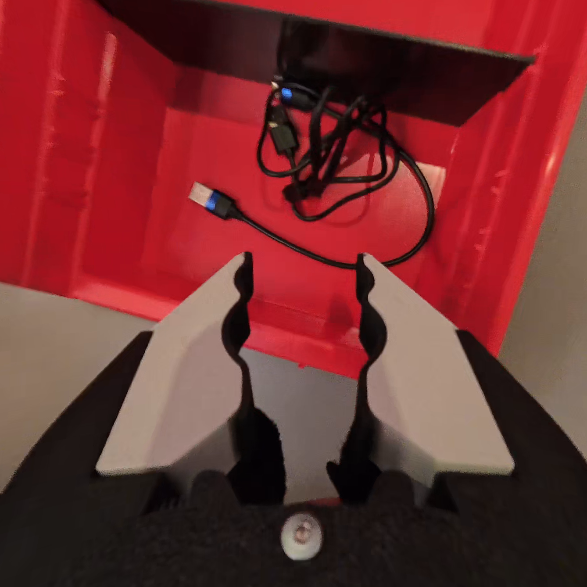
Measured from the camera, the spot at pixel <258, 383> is 24.4 cm away.
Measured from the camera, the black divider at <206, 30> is 17.5 cm away.
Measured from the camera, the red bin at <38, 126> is 16.5 cm away.
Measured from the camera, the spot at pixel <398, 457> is 6.7 cm away.
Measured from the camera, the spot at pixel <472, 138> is 17.9 cm away.
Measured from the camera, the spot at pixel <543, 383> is 21.1 cm away.
